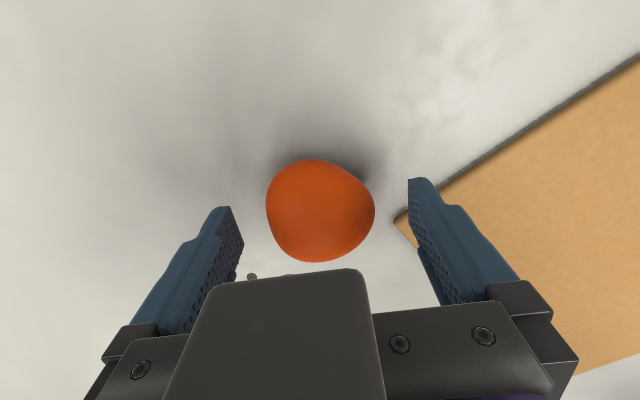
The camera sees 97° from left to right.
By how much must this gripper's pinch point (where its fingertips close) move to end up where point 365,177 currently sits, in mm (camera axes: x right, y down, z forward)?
(29, -22, 26)

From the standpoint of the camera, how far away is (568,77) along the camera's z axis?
0.505 feet

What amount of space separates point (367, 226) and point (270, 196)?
5.3 centimetres

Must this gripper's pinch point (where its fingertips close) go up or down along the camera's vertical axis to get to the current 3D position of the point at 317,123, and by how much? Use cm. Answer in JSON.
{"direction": "up", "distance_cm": 5.2}

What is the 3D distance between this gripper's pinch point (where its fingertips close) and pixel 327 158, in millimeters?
39

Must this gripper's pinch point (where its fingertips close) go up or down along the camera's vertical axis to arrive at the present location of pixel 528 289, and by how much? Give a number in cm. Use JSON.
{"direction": "down", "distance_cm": 1.7}

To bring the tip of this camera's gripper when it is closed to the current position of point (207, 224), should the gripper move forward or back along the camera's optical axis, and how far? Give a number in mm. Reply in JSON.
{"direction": "back", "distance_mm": 18}

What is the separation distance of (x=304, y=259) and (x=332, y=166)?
0.05 meters

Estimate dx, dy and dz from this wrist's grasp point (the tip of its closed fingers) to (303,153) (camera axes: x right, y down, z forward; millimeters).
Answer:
(-10, -36, 18)

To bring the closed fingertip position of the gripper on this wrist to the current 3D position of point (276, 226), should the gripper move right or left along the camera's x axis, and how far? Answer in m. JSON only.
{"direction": "left", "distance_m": 0.023}

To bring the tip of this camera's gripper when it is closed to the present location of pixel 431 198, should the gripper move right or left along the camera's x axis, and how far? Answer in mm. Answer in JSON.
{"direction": "right", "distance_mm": 49}

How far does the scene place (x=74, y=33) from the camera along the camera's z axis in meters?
0.14

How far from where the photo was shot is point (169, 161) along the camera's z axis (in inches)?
7.02

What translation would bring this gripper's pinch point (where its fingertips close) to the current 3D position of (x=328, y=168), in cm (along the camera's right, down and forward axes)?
(0.4, -2.4, -0.6)

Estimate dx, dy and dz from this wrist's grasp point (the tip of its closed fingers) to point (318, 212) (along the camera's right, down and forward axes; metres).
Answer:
(-0.001, -0.002, -0.021)

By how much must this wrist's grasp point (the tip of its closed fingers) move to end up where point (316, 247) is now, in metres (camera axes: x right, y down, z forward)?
(-0.002, 0.016, -0.019)

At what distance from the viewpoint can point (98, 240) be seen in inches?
8.27

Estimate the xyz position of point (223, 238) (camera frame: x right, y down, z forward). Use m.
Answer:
(-0.047, 0.019, 0.140)

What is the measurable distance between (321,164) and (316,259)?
5.0cm

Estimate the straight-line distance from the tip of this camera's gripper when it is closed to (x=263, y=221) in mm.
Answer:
60
